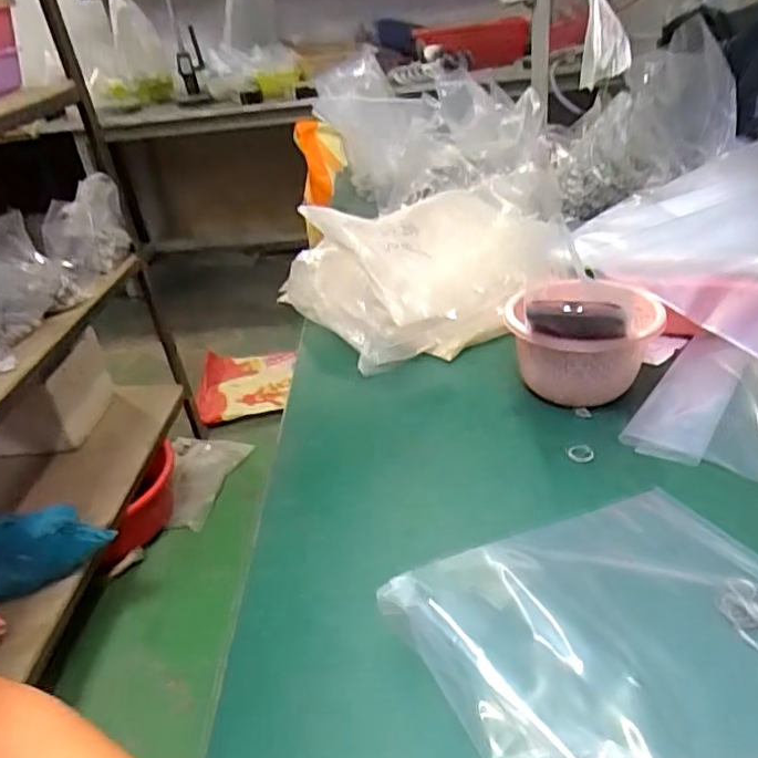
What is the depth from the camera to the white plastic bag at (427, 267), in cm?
80.9
